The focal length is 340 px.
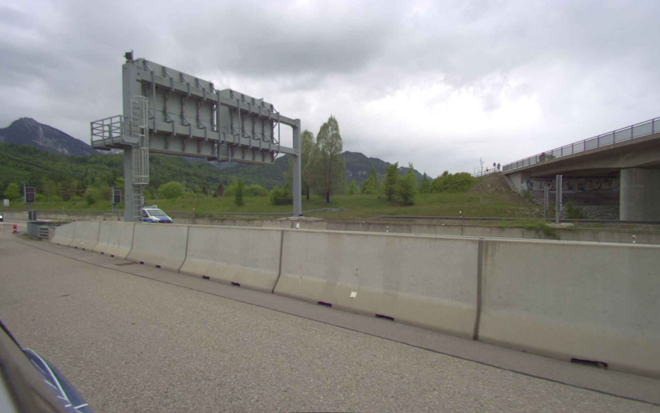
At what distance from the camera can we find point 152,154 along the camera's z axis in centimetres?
2082

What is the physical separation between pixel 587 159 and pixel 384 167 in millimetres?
28245

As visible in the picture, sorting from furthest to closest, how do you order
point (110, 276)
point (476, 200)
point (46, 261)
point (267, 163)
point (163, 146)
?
point (476, 200) → point (267, 163) → point (163, 146) → point (46, 261) → point (110, 276)

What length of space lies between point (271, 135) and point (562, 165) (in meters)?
40.4

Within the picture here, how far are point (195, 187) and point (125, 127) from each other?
199 ft

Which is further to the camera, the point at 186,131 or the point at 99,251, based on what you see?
the point at 186,131

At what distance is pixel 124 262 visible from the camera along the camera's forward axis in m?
10.4

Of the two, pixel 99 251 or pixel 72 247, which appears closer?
pixel 99 251

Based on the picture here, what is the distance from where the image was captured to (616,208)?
41164 millimetres

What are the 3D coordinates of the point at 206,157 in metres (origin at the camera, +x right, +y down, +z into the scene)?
(-7.96, -3.16, 23.12)

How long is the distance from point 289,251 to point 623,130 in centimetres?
3861

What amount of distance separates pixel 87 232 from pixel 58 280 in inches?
296

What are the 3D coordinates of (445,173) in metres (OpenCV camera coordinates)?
(23.89, -6.08, 67.88)

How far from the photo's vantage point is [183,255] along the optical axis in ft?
28.3

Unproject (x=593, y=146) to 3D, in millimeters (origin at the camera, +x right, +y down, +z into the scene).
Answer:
(28306, -6032, 36213)

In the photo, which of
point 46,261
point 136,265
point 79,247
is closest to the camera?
point 136,265

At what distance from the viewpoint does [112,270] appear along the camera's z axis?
29.6 feet

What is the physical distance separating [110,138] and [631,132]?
4069cm

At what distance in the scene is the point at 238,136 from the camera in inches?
963

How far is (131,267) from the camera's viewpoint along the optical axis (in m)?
9.56

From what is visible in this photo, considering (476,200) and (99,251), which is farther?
(476,200)

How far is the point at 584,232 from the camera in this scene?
19.5 meters

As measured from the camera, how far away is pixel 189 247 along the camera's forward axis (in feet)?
27.7
